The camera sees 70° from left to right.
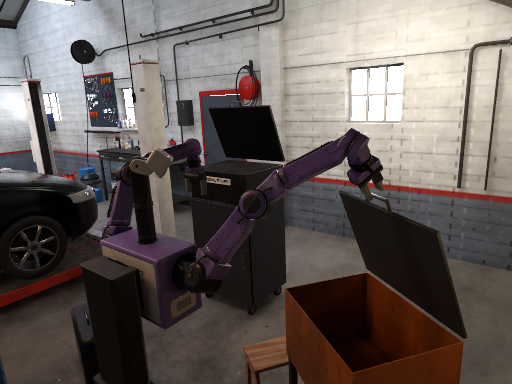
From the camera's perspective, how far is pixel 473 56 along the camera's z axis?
345.9cm

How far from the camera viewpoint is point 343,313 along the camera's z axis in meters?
1.573

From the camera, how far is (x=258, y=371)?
1.774 meters

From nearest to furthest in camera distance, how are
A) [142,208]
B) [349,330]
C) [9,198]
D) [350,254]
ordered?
[142,208] < [349,330] < [9,198] < [350,254]

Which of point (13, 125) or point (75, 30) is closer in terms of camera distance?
point (75, 30)

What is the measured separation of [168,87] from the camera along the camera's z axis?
615.4 centimetres

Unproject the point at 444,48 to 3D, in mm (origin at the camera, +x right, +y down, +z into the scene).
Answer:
(1839, -1400, 3589)

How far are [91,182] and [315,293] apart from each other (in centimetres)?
671.6

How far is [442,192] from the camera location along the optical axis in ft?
12.758

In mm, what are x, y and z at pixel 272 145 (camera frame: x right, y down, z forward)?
(137, -385, 3048)

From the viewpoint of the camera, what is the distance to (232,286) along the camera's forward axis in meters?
3.075

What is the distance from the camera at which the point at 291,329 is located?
4.724ft

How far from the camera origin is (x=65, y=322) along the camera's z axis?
3.123 meters

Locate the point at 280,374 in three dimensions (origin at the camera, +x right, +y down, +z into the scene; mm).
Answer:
(161, 1202, 2424)

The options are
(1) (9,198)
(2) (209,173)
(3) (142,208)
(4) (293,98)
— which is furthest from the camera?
(4) (293,98)

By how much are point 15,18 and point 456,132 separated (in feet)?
32.923

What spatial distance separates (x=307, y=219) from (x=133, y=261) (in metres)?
3.976

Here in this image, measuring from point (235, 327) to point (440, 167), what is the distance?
2.644 m

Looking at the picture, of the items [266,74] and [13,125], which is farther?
[13,125]

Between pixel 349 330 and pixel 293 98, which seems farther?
pixel 293 98

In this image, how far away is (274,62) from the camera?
468.0cm

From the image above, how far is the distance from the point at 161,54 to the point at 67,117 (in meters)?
3.728

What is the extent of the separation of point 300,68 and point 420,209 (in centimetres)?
220.7
